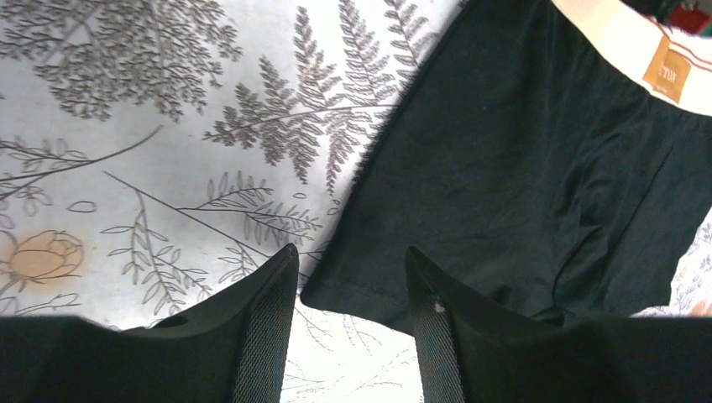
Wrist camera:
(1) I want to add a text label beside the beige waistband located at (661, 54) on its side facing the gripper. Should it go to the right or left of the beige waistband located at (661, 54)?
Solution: left
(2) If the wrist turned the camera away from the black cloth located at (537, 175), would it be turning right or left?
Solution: left
